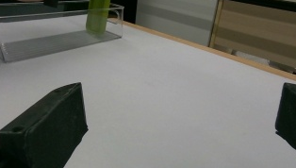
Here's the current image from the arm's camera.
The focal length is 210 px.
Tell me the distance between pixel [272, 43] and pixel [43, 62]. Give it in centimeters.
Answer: 139.3 cm.
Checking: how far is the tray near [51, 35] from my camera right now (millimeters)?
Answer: 379 mm.
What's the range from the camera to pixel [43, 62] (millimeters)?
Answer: 359 mm.
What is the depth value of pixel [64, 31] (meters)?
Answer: 0.395 m.
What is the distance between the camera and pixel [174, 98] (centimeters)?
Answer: 29.1 cm.
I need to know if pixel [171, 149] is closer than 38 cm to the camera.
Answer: Yes.
